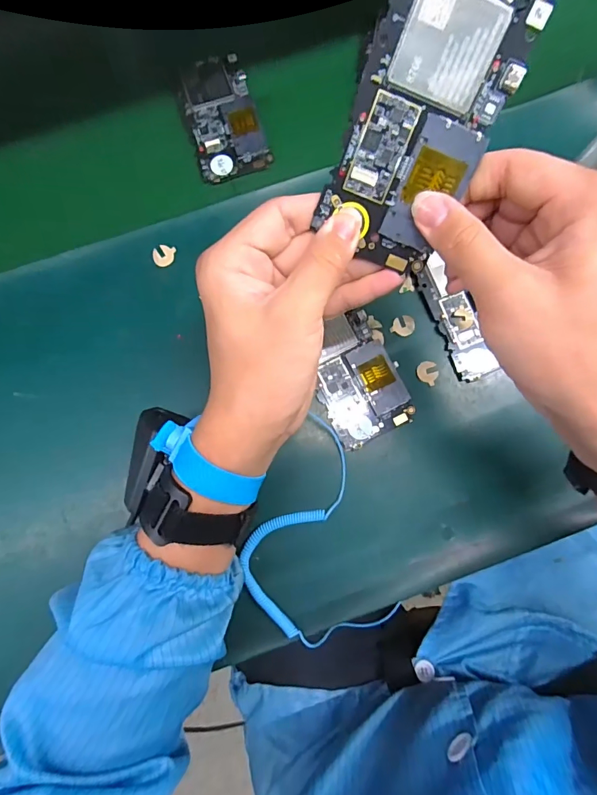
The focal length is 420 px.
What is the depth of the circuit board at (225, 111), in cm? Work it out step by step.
Endpoints: (203, 60), (240, 176)
Physical span ≈ 11.3 cm
Apparent span = √((240 - 203)² + (176 - 60)²) = 122 px
Depth = focal length · physical span / apparent span = 420 · 11.3 / 122 = 38.9 cm
